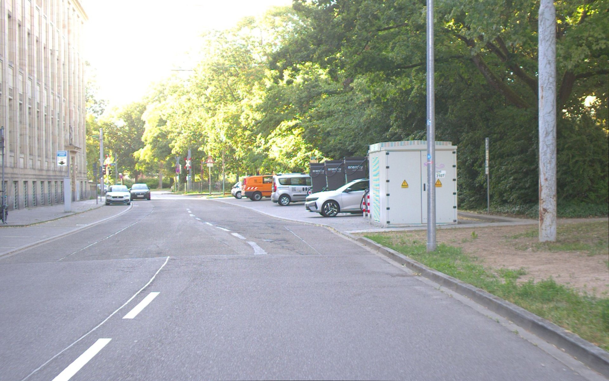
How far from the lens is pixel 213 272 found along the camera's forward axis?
17.5 meters

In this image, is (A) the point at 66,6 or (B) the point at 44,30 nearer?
(B) the point at 44,30

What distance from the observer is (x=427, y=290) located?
591 inches

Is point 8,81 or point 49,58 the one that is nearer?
point 8,81

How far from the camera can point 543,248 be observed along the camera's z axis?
20251 millimetres

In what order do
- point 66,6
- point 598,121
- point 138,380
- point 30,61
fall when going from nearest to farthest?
point 138,380
point 598,121
point 30,61
point 66,6

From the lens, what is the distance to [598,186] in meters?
32.7

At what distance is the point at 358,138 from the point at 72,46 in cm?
2542

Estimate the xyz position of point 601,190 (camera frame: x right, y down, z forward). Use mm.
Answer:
(9145, 109, 33231)

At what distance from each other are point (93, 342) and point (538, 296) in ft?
17.1

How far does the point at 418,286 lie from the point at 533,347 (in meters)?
5.85

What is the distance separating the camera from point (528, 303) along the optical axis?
12.0m

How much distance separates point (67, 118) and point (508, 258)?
188ft

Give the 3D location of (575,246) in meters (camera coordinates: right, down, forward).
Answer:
(5.07, 1.10, 20.21)

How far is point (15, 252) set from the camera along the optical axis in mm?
24224

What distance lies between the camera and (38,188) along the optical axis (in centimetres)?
5941

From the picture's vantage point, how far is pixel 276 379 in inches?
322

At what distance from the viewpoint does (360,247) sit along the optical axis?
77.5ft

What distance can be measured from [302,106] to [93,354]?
65.6 meters

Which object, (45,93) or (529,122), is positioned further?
(45,93)

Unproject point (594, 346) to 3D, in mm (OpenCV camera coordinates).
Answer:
(2410, 1309, 8955)

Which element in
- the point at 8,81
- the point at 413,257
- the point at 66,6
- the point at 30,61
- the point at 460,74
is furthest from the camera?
the point at 66,6

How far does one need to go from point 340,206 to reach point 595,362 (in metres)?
34.0
